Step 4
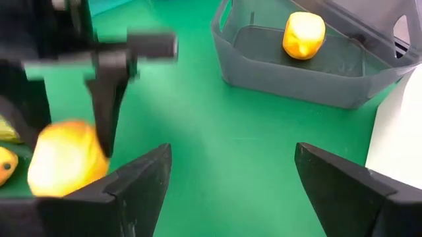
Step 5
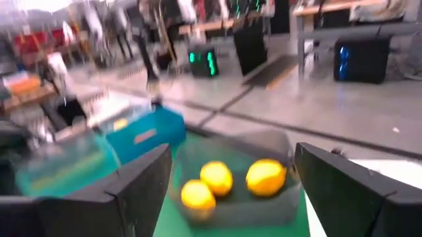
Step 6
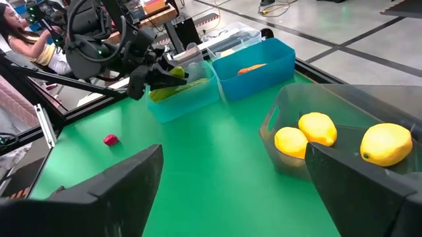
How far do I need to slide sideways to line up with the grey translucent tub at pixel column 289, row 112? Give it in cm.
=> 13 cm right
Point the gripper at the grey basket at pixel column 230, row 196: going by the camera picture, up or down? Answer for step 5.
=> Down
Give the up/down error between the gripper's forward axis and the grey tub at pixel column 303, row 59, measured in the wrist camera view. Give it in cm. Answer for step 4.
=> 3 cm up
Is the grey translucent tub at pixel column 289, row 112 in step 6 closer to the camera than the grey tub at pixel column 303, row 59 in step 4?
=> No
